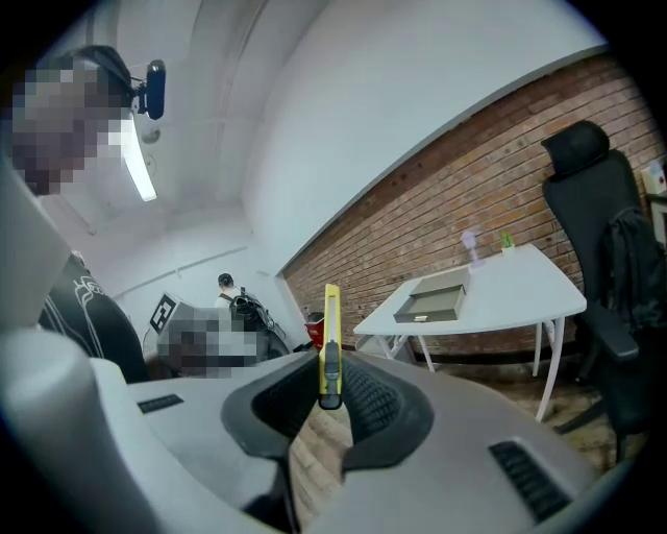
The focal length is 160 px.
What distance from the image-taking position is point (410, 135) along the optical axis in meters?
0.600

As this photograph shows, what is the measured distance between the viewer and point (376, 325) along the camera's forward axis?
62.9 centimetres

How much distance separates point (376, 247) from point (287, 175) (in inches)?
44.69

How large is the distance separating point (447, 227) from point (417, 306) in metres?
0.507

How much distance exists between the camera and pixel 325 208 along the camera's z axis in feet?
3.926

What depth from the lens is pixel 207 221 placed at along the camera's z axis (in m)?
2.247

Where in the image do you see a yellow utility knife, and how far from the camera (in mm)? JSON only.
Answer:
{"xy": [329, 340], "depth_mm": 110}

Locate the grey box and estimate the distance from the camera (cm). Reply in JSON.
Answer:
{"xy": [430, 301], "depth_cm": 55.6}

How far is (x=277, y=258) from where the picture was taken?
2.194 m

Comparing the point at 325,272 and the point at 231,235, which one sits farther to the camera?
the point at 231,235

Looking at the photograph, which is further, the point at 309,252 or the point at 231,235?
the point at 231,235

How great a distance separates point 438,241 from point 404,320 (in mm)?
573

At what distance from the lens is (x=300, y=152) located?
45.87 inches

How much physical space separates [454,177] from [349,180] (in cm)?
62.5

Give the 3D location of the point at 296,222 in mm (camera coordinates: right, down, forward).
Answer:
(-395, -466, 1554)

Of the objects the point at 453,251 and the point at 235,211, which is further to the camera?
the point at 235,211

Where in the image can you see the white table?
[526, 282]

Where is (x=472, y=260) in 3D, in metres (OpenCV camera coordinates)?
(0.753, -0.044, 0.702)

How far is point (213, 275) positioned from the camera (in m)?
2.113

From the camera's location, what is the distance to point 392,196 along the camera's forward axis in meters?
0.926
